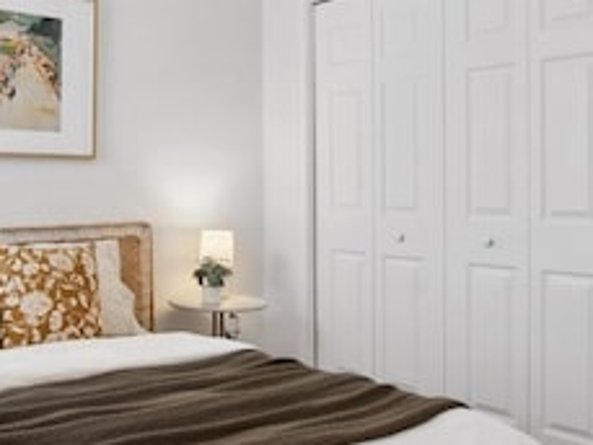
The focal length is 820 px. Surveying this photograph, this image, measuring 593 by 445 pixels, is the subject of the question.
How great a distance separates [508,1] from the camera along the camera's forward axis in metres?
3.31

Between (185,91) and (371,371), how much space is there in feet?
5.23

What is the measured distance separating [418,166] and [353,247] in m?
0.53

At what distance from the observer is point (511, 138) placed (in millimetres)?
3334

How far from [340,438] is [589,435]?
1.65 m

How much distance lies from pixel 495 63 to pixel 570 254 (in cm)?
80

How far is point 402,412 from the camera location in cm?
212

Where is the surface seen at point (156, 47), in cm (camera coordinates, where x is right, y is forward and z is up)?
(-68, 382, 84)

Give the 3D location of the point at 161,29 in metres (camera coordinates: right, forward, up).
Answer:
(-0.66, 3.84, 0.93)

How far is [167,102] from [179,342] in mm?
1498

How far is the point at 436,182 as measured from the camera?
3589 millimetres

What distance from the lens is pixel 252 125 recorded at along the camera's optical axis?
424 centimetres

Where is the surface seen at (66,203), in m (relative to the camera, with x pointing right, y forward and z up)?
(-1.02, 3.50, 0.09)

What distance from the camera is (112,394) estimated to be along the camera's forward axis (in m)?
2.14

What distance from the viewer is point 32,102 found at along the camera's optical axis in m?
3.35

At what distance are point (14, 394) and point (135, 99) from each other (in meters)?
1.92

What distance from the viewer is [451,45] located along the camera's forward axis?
349 cm

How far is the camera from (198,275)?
12.3 ft
